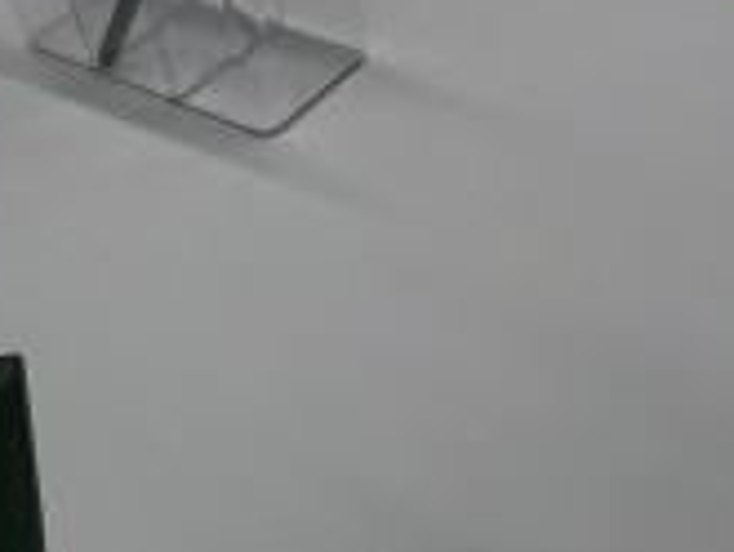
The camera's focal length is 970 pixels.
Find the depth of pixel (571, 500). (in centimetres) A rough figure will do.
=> 22
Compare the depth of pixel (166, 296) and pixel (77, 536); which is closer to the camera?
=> pixel (77, 536)
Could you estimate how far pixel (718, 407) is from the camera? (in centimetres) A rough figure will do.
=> 23
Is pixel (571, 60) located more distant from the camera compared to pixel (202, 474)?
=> yes
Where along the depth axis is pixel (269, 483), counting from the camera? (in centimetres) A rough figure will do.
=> 23
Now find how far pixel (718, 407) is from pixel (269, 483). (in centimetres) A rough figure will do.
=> 11
